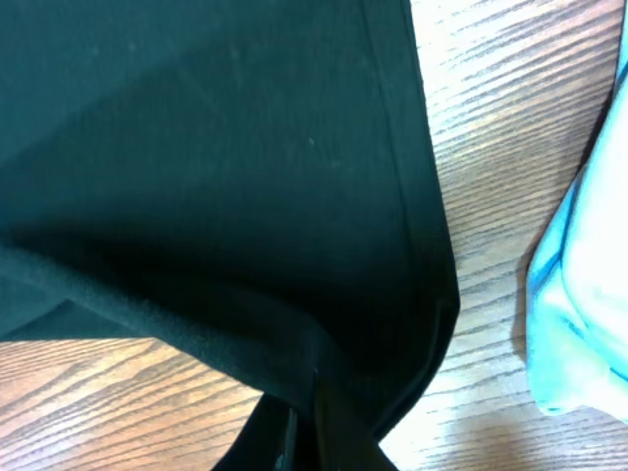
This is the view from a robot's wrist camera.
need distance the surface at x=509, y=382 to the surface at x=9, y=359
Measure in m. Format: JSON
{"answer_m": 0.341}

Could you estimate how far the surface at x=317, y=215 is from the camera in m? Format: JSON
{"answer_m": 0.220}

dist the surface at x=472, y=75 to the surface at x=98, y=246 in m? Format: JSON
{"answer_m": 0.229}

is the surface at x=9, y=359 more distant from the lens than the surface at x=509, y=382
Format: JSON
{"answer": true}

